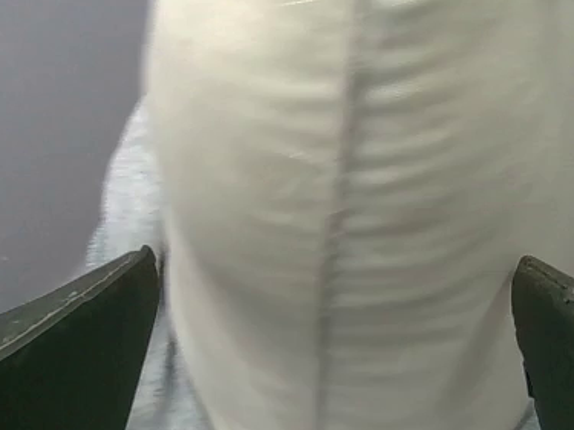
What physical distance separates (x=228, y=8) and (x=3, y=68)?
0.59 m

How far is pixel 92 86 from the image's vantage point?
0.71 meters

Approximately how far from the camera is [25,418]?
3.66 inches

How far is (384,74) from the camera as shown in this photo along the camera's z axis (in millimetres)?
105

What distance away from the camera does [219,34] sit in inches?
4.33

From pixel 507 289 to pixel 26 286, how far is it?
0.69 meters

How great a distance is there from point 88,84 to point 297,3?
0.65 meters

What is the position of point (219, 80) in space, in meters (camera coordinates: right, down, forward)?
(-0.012, -0.025, 0.112)

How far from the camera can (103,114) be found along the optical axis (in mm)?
734

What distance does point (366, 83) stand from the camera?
0.10 metres

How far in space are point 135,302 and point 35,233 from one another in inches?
24.95

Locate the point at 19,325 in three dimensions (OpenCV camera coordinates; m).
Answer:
(-0.043, 0.018, 0.101)

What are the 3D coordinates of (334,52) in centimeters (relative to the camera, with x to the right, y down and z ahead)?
(0.8, -2.8, 10.3)

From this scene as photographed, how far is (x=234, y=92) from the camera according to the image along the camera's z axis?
0.367 ft

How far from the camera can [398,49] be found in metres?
0.10

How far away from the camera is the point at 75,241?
0.77m
